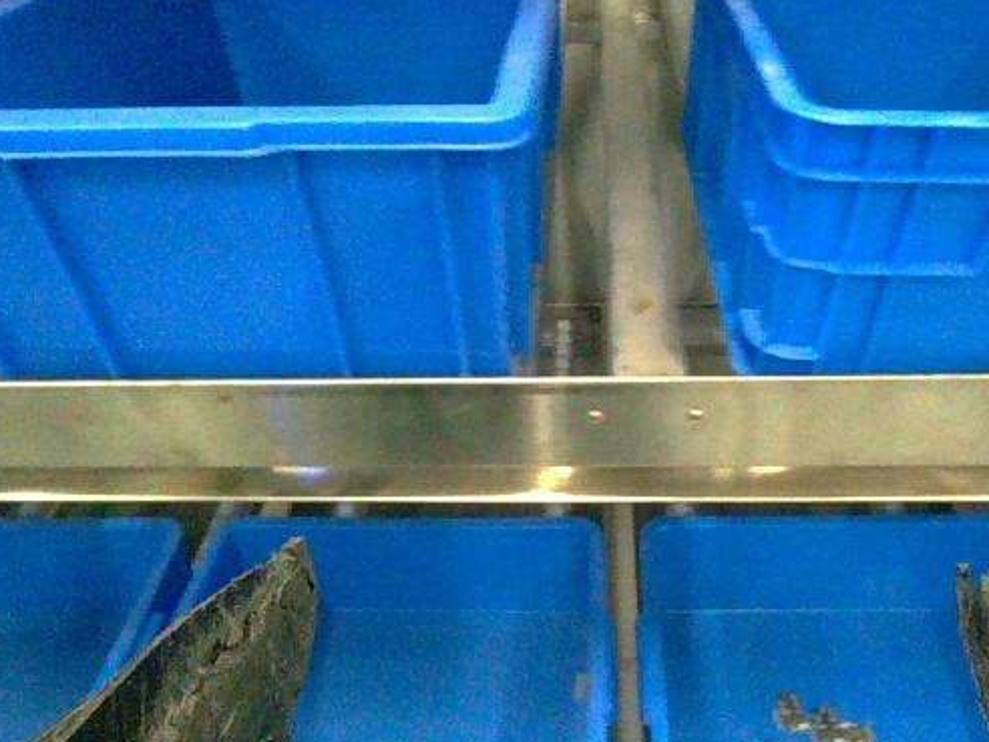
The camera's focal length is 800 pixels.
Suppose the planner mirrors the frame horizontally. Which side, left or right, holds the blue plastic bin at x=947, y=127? left
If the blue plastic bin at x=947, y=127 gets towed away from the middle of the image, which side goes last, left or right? left
